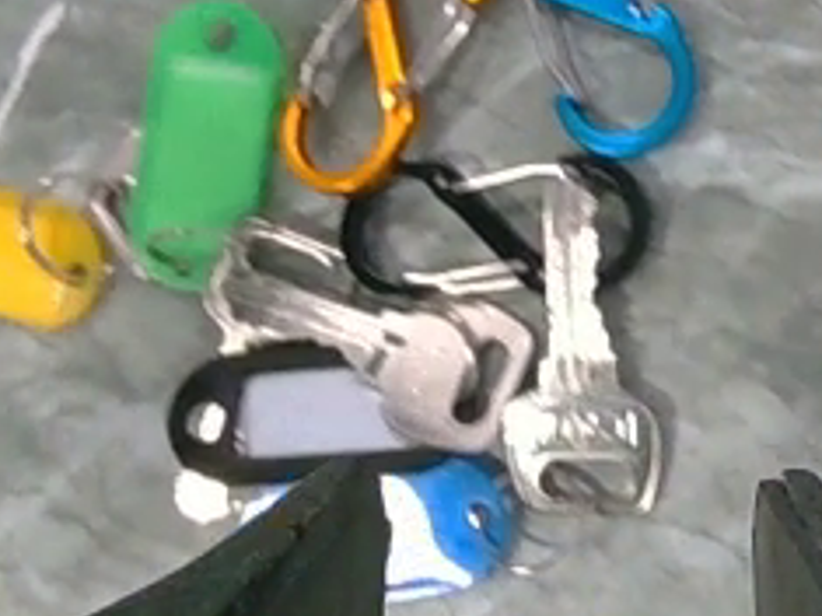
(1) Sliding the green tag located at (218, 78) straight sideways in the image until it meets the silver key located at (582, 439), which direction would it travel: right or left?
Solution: Right.
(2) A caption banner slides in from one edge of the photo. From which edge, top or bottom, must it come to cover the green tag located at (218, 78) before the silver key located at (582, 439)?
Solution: Top.
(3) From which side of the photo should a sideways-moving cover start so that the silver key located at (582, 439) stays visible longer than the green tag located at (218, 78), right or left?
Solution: Left.
